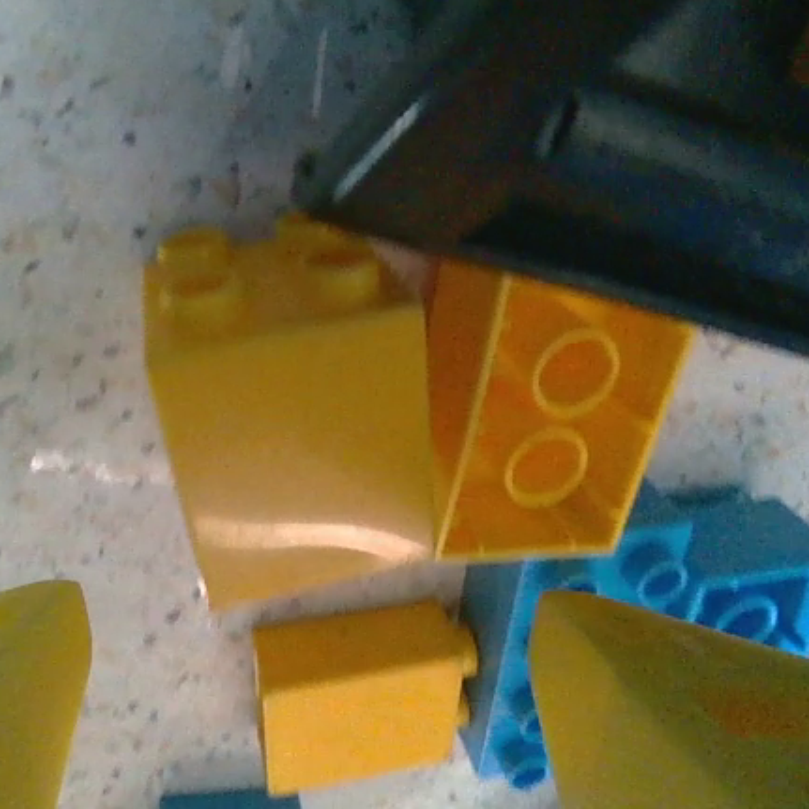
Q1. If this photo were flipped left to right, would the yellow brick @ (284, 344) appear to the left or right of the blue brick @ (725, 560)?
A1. Right

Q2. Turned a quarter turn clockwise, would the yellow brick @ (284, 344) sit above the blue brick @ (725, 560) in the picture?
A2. Yes

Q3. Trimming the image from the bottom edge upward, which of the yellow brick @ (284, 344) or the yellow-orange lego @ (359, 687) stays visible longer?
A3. The yellow brick

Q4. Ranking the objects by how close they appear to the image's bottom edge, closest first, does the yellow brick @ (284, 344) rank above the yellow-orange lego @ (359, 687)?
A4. No

